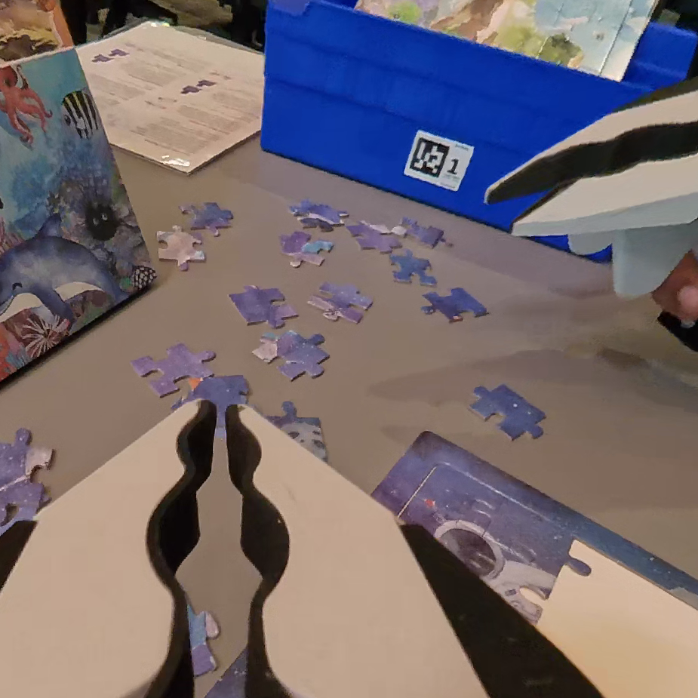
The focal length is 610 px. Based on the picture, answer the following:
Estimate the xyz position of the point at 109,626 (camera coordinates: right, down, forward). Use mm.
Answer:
(-30, 35, 67)

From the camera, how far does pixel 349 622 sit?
75 millimetres

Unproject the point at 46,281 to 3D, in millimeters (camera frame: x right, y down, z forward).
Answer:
(-140, -30, 270)

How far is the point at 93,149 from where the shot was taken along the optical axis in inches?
11.78

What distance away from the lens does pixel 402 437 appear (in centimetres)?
29.3

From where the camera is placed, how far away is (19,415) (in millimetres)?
240

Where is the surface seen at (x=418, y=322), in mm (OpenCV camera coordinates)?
(36, -10, 373)

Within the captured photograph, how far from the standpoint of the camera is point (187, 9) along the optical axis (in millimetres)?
3038

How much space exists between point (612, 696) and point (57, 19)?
35.4 cm

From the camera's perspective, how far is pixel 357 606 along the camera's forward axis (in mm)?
77

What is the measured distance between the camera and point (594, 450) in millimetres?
319

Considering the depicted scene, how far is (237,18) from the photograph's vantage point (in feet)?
7.446

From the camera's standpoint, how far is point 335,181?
0.496m
